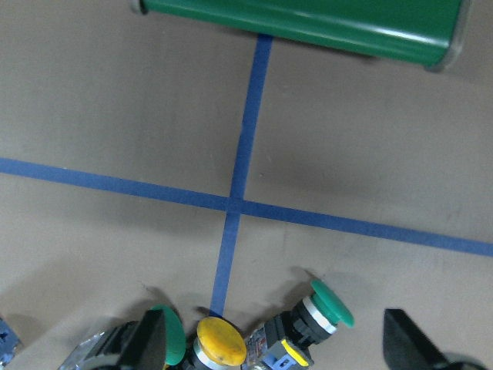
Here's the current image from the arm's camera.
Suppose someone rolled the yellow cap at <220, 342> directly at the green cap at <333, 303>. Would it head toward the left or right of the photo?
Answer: right
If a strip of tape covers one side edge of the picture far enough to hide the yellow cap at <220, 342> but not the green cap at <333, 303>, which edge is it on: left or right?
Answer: left
